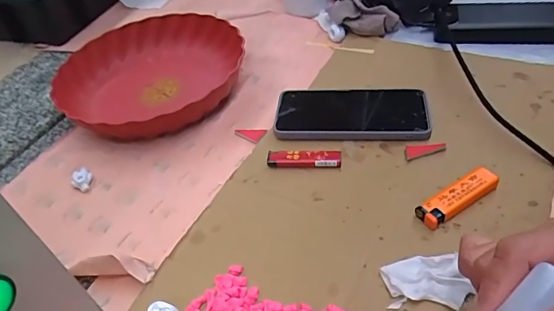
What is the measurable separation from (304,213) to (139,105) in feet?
0.961

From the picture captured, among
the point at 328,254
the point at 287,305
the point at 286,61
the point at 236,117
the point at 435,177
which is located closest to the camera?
the point at 287,305

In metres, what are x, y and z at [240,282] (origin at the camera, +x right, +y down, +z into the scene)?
(-0.030, 0.104, 0.358)

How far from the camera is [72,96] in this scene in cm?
56.2

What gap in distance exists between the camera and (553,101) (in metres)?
0.476

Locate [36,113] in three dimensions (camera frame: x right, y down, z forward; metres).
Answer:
(-0.327, -0.057, 0.593)

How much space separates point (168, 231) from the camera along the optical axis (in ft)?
1.365

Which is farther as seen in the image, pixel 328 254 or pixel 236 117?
pixel 236 117

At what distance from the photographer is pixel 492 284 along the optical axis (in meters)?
0.223

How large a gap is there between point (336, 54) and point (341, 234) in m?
0.286

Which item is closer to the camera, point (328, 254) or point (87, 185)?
point (328, 254)

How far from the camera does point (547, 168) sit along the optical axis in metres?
0.411

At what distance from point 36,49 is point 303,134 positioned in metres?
0.515

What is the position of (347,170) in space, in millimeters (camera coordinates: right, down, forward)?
(71, 15, 436)

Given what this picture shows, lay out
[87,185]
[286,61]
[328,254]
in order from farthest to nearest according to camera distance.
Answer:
[286,61] → [87,185] → [328,254]

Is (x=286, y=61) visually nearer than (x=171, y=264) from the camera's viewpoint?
No

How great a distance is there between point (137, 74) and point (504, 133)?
1.589 ft

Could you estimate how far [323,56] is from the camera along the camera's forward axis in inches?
23.37

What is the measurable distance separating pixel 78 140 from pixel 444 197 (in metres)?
0.425

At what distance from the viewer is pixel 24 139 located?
55.7 centimetres

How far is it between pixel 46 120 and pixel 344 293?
1.499ft

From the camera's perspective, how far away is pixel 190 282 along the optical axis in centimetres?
37.1

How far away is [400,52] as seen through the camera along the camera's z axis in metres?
0.574
